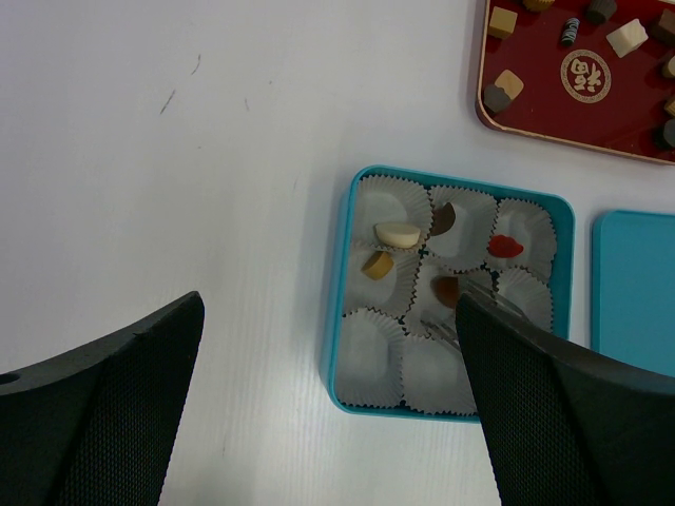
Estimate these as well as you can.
1. For someone opposite the camera, to bring the vacant crinkled paper cup at (371,336) closer to the gold emblem at (584,71), should I say move it to your left or right?
left
2. Imagine showing someone this image flipped left-to-right; which object would they see farther right, the gold emblem at (584,71) or the vacant crinkled paper cup at (371,336)?
the vacant crinkled paper cup
3. Scanning this photo from bottom to top, which of the gold emblem at (584,71) or the vacant crinkled paper cup at (371,336) do you reach last?
the gold emblem
